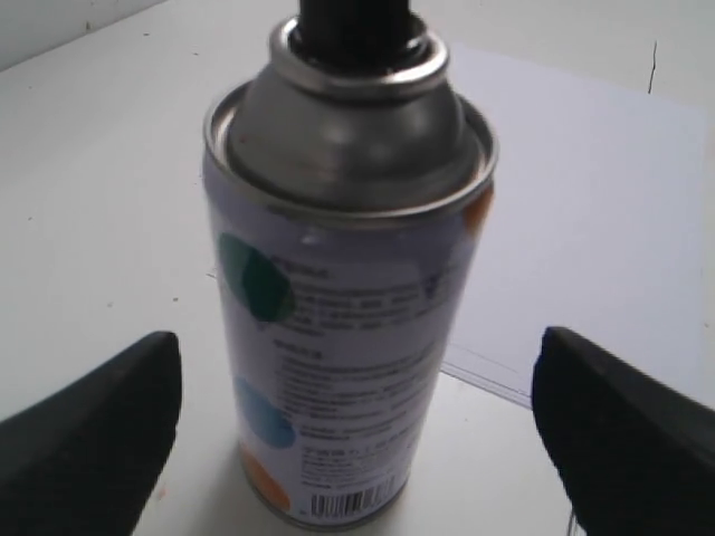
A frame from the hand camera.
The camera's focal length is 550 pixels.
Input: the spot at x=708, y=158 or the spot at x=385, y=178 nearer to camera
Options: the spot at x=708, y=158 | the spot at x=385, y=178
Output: the spot at x=385, y=178
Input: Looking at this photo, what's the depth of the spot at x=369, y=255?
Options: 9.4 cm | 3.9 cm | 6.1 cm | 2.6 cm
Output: 9.4 cm
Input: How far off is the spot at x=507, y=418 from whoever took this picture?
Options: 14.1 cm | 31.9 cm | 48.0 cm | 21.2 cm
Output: 21.2 cm
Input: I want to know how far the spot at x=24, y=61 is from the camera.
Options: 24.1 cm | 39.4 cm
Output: 39.4 cm
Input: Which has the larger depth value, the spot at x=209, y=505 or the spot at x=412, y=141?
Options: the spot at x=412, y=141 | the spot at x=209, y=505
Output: the spot at x=209, y=505
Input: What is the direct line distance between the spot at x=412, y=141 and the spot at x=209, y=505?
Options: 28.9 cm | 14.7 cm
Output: 14.7 cm
